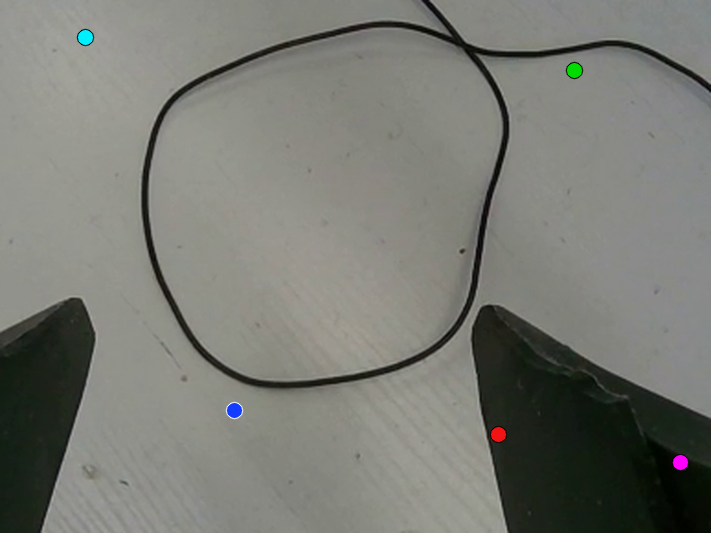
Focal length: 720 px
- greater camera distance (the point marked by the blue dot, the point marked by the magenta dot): The point marked by the blue dot
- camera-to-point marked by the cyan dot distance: 11.9 in
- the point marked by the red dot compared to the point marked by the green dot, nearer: The point marked by the red dot
